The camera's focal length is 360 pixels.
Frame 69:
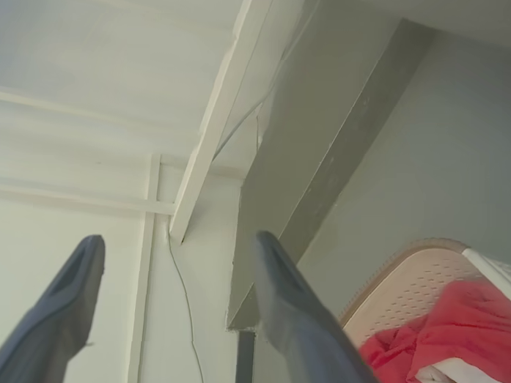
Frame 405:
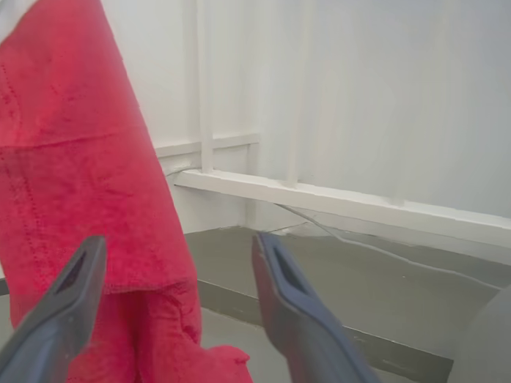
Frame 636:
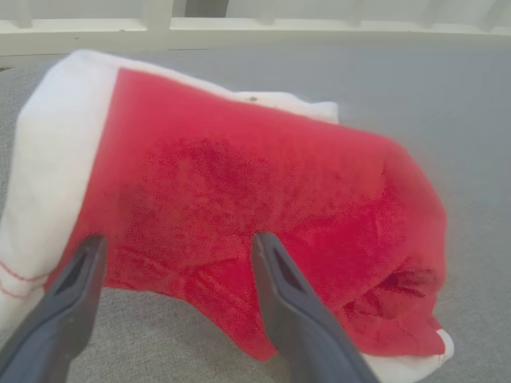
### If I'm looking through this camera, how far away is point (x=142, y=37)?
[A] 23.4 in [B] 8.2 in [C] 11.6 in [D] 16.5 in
A

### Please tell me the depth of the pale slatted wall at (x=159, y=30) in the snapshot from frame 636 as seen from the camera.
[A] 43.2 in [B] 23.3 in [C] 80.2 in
B

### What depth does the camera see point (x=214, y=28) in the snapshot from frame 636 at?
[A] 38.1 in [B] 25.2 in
B

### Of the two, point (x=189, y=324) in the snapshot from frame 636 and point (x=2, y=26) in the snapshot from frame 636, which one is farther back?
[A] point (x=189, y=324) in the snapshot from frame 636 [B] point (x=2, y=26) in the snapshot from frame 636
B

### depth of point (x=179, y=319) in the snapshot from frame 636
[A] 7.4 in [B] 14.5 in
A

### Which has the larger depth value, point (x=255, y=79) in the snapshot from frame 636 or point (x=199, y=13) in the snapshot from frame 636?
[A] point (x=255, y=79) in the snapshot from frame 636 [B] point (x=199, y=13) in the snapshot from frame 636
B

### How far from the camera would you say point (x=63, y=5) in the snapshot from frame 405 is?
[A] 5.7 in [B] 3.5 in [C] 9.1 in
A

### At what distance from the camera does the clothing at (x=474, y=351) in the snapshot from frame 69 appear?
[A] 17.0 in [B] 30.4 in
A

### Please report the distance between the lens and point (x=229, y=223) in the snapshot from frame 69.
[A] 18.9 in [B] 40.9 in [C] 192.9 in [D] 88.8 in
B

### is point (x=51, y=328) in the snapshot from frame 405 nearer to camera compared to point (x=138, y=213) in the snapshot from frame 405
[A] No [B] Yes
B

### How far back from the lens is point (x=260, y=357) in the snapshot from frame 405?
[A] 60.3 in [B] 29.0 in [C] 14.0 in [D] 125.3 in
B

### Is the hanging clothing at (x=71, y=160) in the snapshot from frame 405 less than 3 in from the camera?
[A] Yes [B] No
B

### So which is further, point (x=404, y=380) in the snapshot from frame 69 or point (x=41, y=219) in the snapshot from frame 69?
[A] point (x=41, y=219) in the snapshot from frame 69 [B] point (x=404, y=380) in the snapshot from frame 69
A

